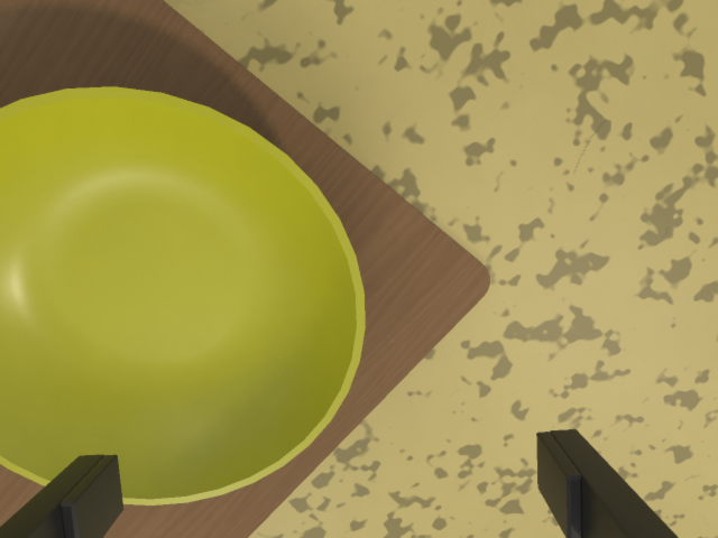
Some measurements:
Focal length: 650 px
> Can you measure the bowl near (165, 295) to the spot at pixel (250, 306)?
About 32 millimeters.
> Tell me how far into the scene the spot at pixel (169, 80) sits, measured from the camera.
About 219 millimeters.
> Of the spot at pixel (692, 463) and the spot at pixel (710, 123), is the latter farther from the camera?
Nope.
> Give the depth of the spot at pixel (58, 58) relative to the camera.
About 214 millimeters.
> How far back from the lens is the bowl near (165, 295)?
About 245 millimeters.
